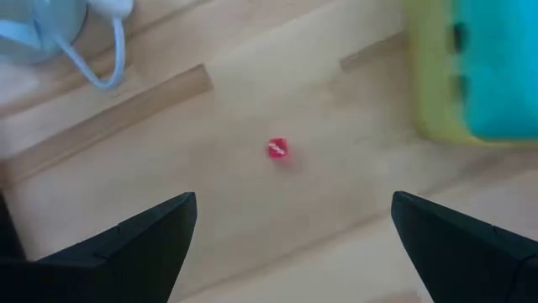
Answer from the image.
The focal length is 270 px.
(1) The tiny red die at 277,151: how far in front of the fingers, along the direction the hand points?
Solution: 96 mm.
(2) In the direction the gripper is pointing, how far off is the teal die at 497,68?
Solution: 31 mm.
(3) In this picture, the teal die at 497,68 is left of the gripper or right?
Solution: Right.
(4) Sideways move to line up with the tiny red die at 277,151, please.
Solution: 6 mm to the left.
